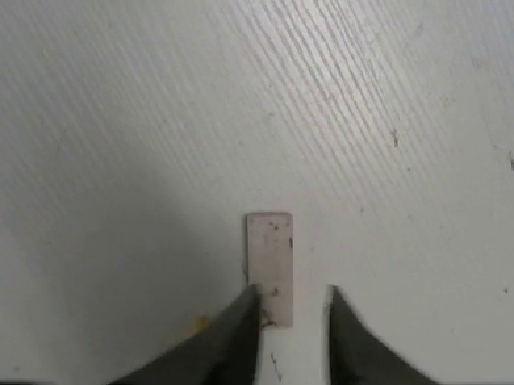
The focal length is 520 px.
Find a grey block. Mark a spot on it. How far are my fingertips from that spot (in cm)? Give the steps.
Where the fingertips would meet: at (292, 296), depth ≈ 14.9 cm
Grey block: at (270, 251), depth ≈ 23.3 cm
Forward = object depth - fingertip depth = 23.3 - 14.9 = 8.4 cm
Right of the fingertips ≈ -1.4 cm
Down from the fingertips ≈ -1.1 cm
Total distance = √(forward² + right² + down²) = √(8.4² + (-1.4)² + (-1.1)²) = 8.6 cm
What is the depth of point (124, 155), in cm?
22.3
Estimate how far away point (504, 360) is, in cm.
27.9
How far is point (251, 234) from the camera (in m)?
0.23
